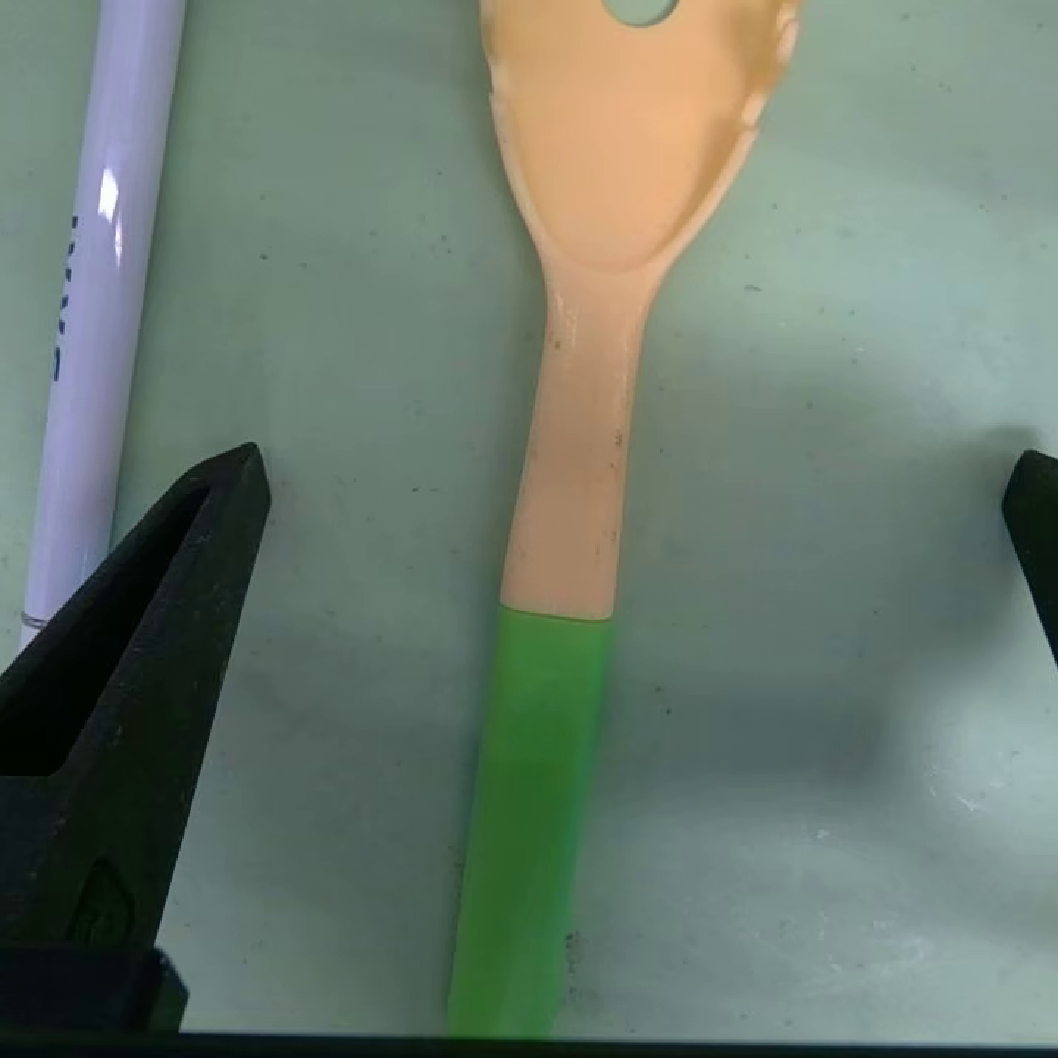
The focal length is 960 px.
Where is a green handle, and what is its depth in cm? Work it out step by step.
Position in the image: (551, 648)
Opposite edges: (471, 820), (579, 834)
Apparent size = √((579 - 471)² + (834 - 820)²) = 109 px
Actual size ≈ 1.4 cm
Distance from the camera = focal length × actual size / apparent size = 960 × 1.4 / 109 = 12.3 cm
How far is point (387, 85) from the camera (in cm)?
11.2
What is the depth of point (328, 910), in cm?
12.7
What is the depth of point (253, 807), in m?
0.125
